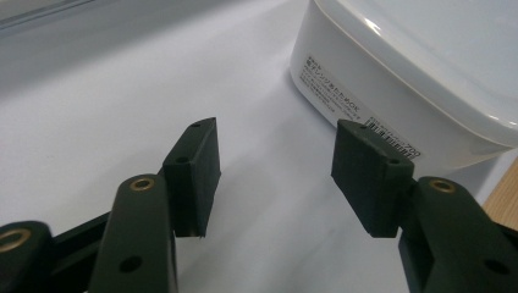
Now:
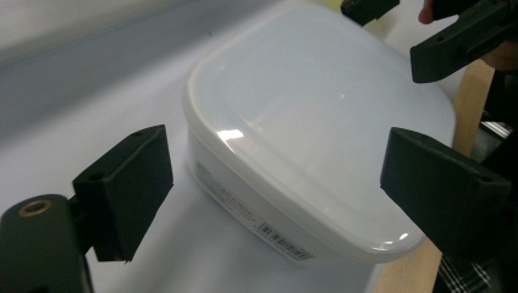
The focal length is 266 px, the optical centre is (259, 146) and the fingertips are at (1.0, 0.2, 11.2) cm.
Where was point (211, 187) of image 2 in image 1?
[317, 87]
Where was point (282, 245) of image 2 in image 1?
[387, 144]
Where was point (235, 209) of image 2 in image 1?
[338, 109]
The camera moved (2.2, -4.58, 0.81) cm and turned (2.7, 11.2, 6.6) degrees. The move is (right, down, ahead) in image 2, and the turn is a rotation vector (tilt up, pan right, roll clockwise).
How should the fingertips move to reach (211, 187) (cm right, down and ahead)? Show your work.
In image 1: (317, 87)
Lens distortion: small
With the camera's turn undone = (317, 87) rotated by (-2.7, -11.2, -6.6) degrees = (258, 98)
Shift in y = 98 - 187 = -89 px
Pixels from centre = 98 - 146 = -48 px
Depth = (focal length · move down - pixels from centre · move ahead) / shift = (266 · (-4.58) - (-48) · 0.81) / (-89) = (-1218.28 - (-38.88)) / (-89) = -1179.4 / (-89) = 13.3 cm
Right of the camera = (x - centre x) · depth / focal length = (211 - 259) · 13.3 / 266 = -2.4 cm
Down from the camera = (y - centre y) · depth / focal length = (187 - 146) · 13.3 / 266 = 2.1 cm
From the fingertips = (right, down, depth) - fingertips = (-2.4, 2.1, 13.3) - (1.0, 0.2, 11.2) = (-3.4, 1.9, 2.1) cm
Would closing now pinch that exact spot? no
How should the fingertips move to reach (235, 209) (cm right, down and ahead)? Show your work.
In image 1: (338, 109)
Lens distortion: small
With the camera's turn undone = (338, 109) rotated by (-2.7, -11.2, -6.6) degrees = (280, 117)
Shift in y = 117 - 209 = -92 px
Pixels from centre = 117 - 146 = -29 px
Depth = (focal length · move down - pixels from centre · move ahead) / shift = (266 · (-4.58) - (-29) · 0.81) / (-92) = (-1218.28 - (-23.49)) / (-92) = -1194.79 / (-92) = 13.0 cm
Right of the camera = (x - centre x) · depth / focal length = (235 - 259) · 13.0 / 266 = -1.2 cm
Down from the camera = (y - centre y) · depth / focal length = (209 - 146) · 13.0 / 266 = 3.1 cm
From the fingertips = (right, down, depth) - fingertips = (-1.2, 3.1, 13.0) - (1.0, 0.2, 11.2) = (-2.2, 2.9, 1.8) cm
Would closing now pinch that exact spot? no
